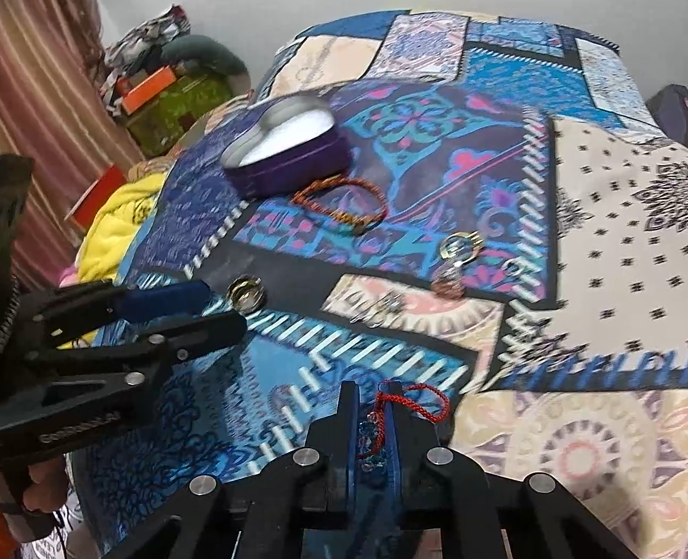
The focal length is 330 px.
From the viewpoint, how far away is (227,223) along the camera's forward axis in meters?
0.233

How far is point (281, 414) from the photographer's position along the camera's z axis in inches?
5.27

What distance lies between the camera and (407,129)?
8.80 inches

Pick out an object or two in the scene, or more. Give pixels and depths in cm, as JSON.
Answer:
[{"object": "patchwork blue bedspread", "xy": [616, 257], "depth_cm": 12.3}]

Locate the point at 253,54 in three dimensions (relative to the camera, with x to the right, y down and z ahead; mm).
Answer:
(-482, -1182, 1384)

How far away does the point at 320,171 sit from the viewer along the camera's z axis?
225mm

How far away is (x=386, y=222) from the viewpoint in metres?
0.200

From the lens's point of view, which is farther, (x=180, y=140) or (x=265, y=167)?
(x=180, y=140)

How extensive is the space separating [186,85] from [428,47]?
4.405 feet

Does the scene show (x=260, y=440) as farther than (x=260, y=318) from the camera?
No

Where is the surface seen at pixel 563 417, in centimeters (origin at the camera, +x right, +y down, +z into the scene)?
(7.7, 4.7, 9.0)

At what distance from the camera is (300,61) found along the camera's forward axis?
55.9 centimetres

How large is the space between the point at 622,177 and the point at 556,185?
0.170 ft

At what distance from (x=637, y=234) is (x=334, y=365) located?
6.81 inches

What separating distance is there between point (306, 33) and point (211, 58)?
105.8 centimetres

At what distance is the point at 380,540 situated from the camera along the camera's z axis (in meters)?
0.087

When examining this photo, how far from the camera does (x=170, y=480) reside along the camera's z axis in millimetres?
121
